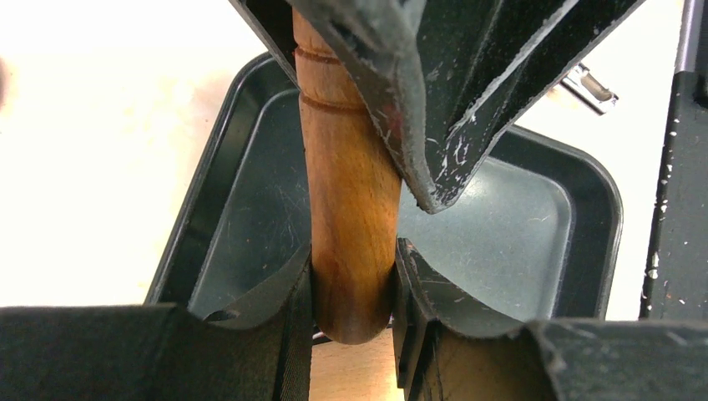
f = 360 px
What's the depth of the point at (366, 382) in this frame? (Unit: inches)
Around 5.9 inches
What depth does the camera see the point at (381, 285) at? (Unit: inches)
Around 4.5 inches
Could you estimate how far the point at (143, 182) is from the camera? (Unit: inches)
Around 8.0 inches
Depth ordering question: the point at (381, 196) in front of the point at (280, 113) relative to the camera? Return a boolean.
True
